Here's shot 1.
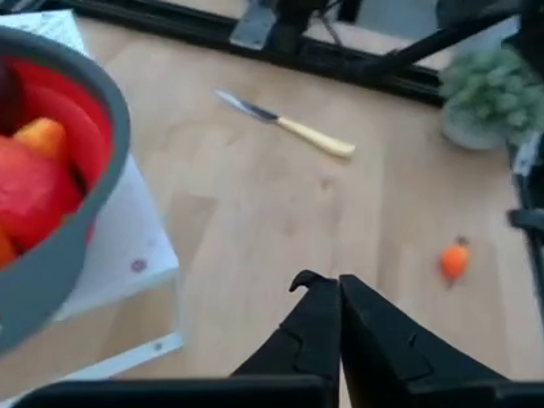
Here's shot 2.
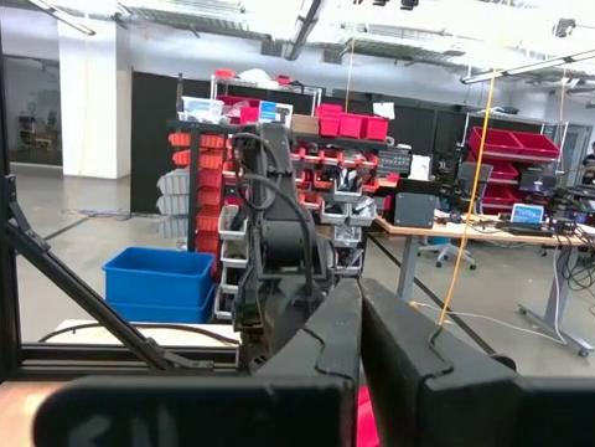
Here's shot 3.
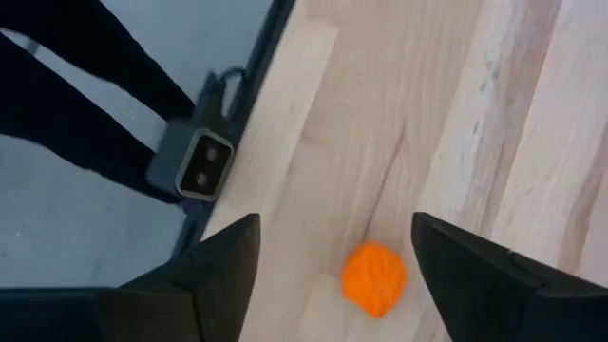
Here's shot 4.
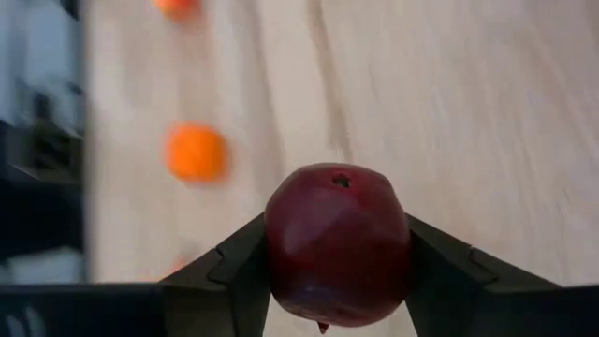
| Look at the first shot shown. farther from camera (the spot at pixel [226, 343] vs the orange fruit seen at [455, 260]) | the orange fruit seen at [455, 260] |
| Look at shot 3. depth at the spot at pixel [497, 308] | 6.5 cm |
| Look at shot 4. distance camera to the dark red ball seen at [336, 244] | 7.4 cm |
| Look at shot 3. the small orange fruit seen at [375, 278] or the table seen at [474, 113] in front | the small orange fruit |
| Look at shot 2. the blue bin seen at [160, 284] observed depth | 216.2 cm |
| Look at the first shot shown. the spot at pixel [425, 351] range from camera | 6.4 cm |
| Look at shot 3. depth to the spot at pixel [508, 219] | 18.8 cm |
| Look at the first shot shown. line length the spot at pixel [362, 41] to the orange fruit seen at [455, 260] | 44.0 cm |
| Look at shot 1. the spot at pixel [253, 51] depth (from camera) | 65.1 cm |
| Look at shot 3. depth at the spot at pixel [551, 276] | 6.2 cm |
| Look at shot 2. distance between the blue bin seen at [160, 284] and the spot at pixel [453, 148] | 406.1 cm |
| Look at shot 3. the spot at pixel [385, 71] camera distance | 22.0 cm |
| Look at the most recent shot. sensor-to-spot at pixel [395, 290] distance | 7.8 cm |
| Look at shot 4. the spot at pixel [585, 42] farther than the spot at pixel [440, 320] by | 9.1 cm |
